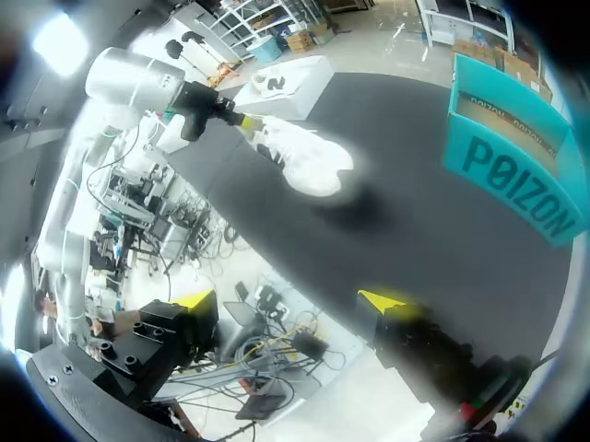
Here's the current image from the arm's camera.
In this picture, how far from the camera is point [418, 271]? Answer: 11.5 inches
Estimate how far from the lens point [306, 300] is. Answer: 41.6 inches
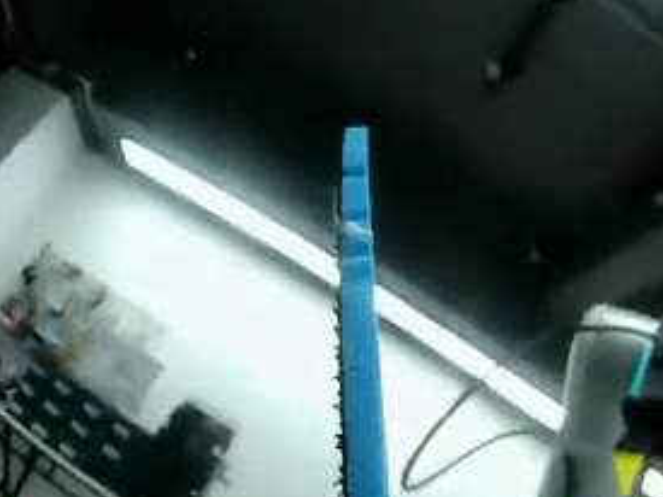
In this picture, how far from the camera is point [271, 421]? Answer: 116.9 inches
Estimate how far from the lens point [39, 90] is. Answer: 122.0 inches
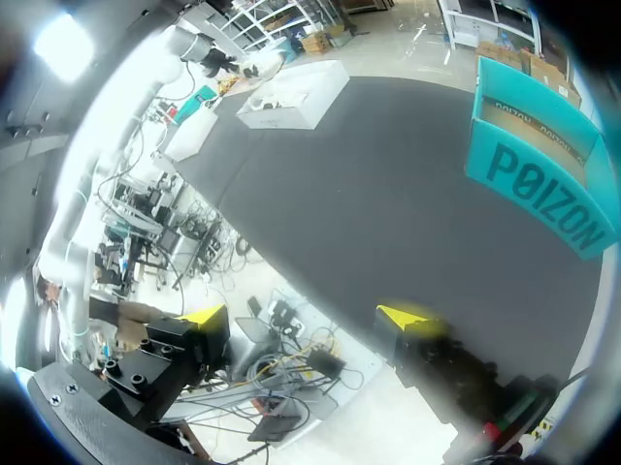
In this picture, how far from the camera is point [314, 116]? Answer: 21.6 inches
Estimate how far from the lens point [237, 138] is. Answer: 32.7 inches
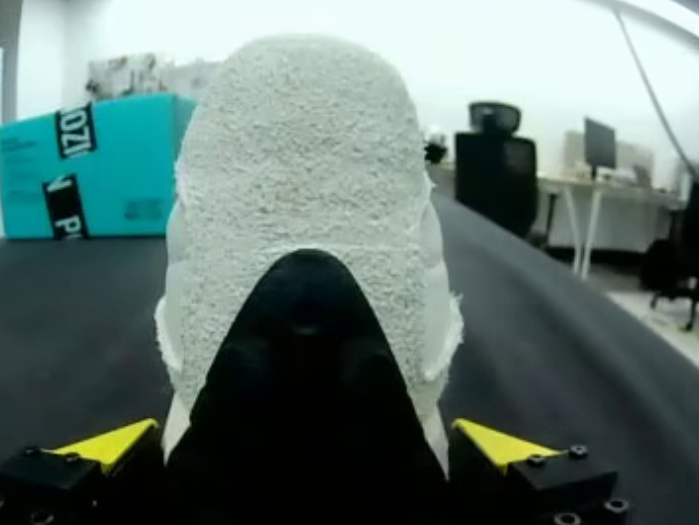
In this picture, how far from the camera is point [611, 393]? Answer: 6.3 inches
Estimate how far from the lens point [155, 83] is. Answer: 115.8 inches
